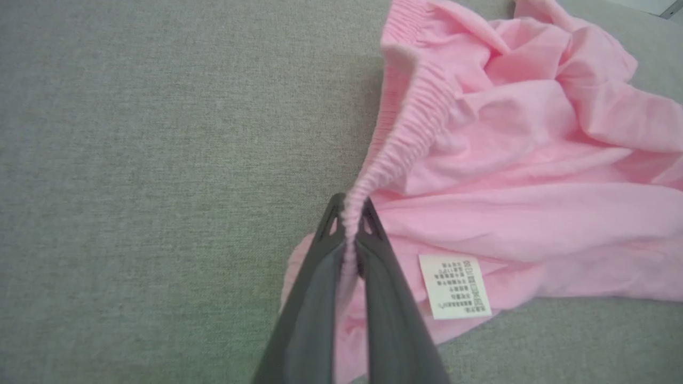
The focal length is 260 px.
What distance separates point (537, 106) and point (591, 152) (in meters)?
0.059

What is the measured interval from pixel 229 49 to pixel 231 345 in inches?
6.59

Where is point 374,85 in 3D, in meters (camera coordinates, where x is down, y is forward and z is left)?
(-0.064, 0.172, -0.024)

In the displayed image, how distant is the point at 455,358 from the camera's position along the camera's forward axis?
0.120m

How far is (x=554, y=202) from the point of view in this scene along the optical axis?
0.134 m

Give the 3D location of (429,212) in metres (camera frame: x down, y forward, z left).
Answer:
(0.014, 0.121, -0.043)

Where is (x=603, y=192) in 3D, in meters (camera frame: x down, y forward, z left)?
(0.006, 0.140, -0.150)

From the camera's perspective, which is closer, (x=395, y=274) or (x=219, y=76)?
(x=395, y=274)

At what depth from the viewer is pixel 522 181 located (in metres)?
0.138

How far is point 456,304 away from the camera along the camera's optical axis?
11.1 centimetres

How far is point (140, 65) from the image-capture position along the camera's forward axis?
152 millimetres

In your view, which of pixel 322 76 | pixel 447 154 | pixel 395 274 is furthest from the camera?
pixel 322 76

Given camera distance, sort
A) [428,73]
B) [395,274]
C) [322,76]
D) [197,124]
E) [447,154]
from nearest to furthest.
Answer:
[395,274] → [428,73] → [447,154] → [197,124] → [322,76]

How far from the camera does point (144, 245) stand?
0.115 meters

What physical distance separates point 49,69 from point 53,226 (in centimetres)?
10.0

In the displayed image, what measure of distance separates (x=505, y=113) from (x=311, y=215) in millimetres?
106

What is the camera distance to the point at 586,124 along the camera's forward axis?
14.6cm

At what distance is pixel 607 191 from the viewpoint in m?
0.140

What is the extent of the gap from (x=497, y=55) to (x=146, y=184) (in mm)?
208

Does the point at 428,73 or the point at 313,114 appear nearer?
the point at 428,73

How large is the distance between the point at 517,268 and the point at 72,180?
0.731ft

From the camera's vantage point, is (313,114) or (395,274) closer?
(395,274)

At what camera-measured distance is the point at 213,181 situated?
0.131 meters
